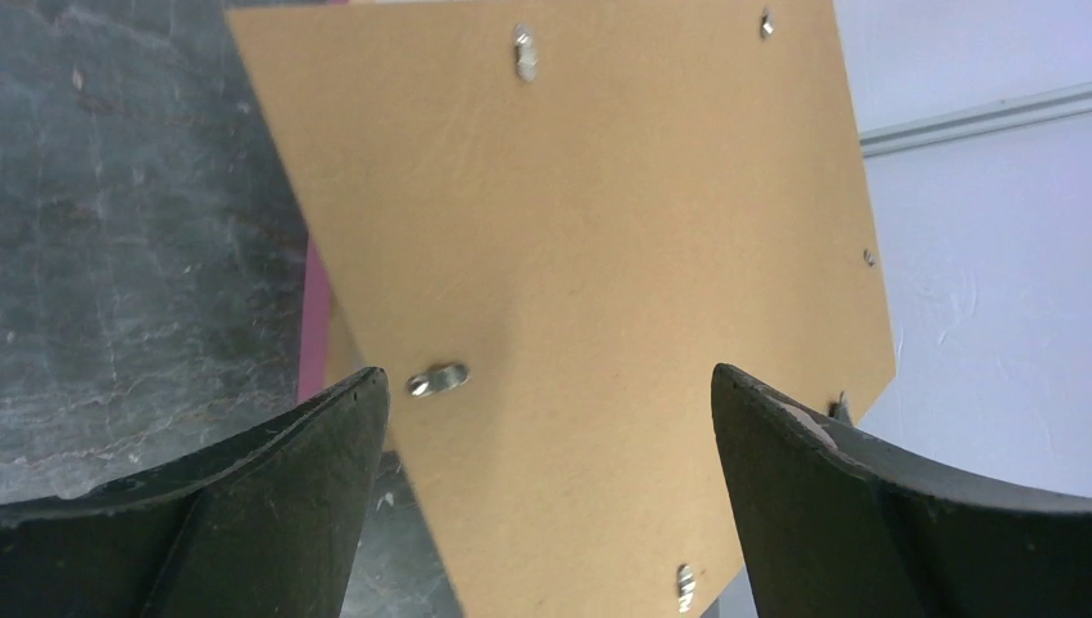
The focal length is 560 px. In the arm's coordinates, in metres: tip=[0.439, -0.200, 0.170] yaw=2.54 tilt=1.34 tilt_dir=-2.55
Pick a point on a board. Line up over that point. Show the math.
Board: at (593, 232)
Going straight down, the gripper lands at: (231, 406)
Gap right in the picture ≈ 0.077 m
Gap up in the picture ≈ 0.073 m
Picture right, in the arm's axes = (cos(yaw), sin(yaw)) = (cos(2.54), sin(2.54)) = (-0.824, 0.566)
Picture up, in the arm's axes = (-sin(yaw), cos(yaw)) = (-0.566, -0.824)
Move = gap right × picture right + gap up × picture up = 0.077 × (-0.824, 0.566) + 0.073 × (-0.566, -0.824) = (-0.105, -0.017) m
New position = tip + move = (0.439, -0.200) + (-0.105, -0.017) = (0.334, -0.217) m
Length of the move = √((-0.105)² + (-0.017)²) = 0.106 m
Lined up already (within 0.02 m)? 0.106 ≥ 0.02, so no
